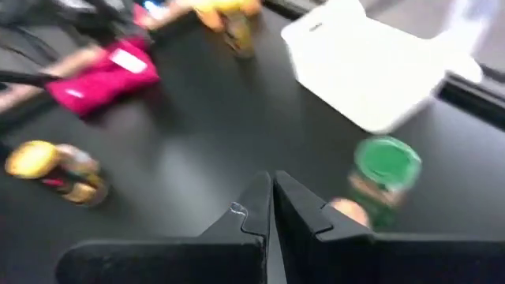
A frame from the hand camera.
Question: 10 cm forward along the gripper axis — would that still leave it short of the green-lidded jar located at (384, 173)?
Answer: No.

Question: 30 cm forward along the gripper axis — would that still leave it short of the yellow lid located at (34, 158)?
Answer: No.

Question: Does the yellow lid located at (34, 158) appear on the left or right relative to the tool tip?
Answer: That's left.

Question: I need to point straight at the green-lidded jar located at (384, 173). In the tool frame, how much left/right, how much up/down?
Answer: Move the gripper 93 mm to the right and 39 mm down.

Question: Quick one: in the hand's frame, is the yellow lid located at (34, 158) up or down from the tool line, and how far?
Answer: The up/down offset of the yellow lid located at (34, 158) from the tool axis, in the gripper frame, is 78 mm down.

